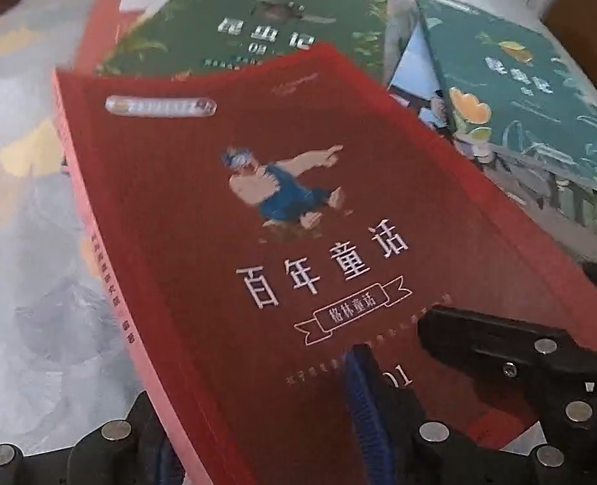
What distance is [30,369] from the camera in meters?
0.139

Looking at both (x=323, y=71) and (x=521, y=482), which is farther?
(x=323, y=71)

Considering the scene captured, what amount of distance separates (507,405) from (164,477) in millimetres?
109

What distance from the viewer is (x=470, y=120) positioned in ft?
0.744

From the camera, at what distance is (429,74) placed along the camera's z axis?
25.5 cm

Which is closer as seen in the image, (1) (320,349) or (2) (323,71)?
(1) (320,349)

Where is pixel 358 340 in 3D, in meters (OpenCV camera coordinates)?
(0.020, 0.033, 0.130)

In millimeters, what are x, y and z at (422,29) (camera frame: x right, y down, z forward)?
(104, -176, 288)

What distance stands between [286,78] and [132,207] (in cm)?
11.4

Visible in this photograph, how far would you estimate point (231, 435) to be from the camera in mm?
96

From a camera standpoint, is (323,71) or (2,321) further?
(323,71)

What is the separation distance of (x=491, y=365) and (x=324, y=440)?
0.180 feet

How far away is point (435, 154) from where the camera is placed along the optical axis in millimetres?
178

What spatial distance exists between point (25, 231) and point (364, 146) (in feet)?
0.562

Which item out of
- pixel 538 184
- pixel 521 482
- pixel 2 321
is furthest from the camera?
pixel 538 184

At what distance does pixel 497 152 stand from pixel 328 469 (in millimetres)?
206

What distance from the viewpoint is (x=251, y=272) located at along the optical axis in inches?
5.33

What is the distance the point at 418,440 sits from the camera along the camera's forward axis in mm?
74

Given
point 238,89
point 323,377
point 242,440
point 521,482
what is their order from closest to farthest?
point 521,482 → point 242,440 → point 323,377 → point 238,89

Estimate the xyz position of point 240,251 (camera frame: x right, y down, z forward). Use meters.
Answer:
(-0.020, 0.003, 0.139)

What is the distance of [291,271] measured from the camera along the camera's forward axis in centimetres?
14.0

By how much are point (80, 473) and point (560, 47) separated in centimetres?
63.7

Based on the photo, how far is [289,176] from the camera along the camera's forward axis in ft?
0.540
